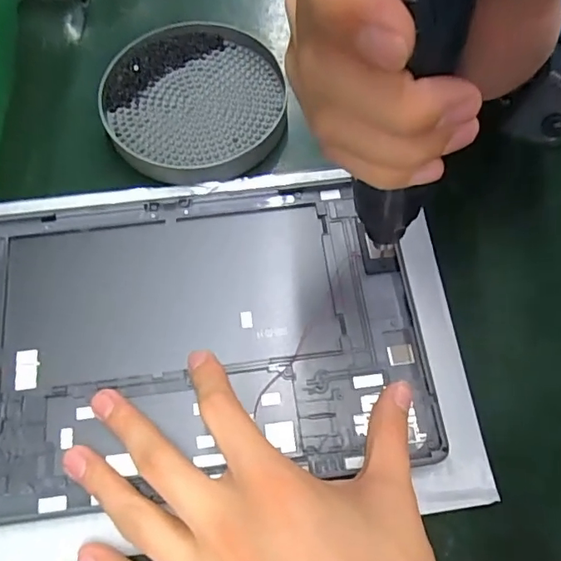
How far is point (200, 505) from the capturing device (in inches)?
8.06

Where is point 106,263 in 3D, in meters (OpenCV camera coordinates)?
(-0.099, -0.009, 0.298)

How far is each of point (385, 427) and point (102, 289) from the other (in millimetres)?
171

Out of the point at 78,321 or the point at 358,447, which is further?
the point at 78,321

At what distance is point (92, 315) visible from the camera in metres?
0.286

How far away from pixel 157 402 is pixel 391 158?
16.9 centimetres

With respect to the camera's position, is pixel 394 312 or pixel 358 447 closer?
pixel 358 447

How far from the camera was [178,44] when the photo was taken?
35.3 centimetres

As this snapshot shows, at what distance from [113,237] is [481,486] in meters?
0.237

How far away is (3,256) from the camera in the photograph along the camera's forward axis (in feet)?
0.972

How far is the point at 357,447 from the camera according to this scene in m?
0.248

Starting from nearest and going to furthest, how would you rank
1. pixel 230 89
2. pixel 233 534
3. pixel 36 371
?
pixel 233 534 < pixel 36 371 < pixel 230 89

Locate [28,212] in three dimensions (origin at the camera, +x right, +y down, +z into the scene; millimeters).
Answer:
(-145, -39, 304)

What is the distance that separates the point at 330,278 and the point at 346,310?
21 mm

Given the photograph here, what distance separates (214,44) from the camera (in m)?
0.356

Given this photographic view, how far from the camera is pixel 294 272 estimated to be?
29.4 centimetres

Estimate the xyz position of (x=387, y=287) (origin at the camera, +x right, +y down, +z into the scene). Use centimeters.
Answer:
(6.0, 0.5, 28.5)

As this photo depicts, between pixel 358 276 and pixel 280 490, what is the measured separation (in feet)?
0.431

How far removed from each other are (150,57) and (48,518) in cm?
27.7

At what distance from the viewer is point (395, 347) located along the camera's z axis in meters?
0.272

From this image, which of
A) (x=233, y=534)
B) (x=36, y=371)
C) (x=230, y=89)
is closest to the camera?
(x=233, y=534)

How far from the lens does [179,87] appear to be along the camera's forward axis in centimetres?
34.4
